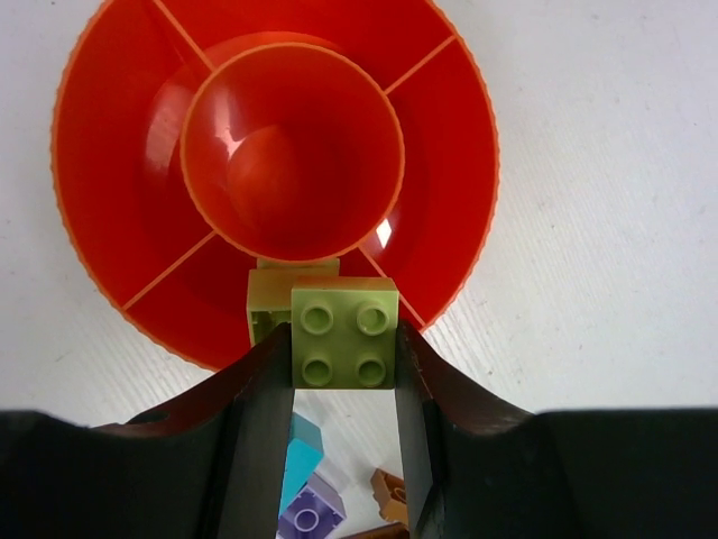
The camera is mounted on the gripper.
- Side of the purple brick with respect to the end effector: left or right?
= left
